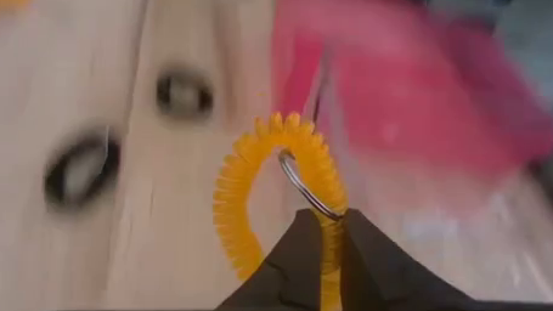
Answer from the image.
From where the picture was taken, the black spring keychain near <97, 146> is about 0.26 m away.
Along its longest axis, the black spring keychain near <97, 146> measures 0.06 m.
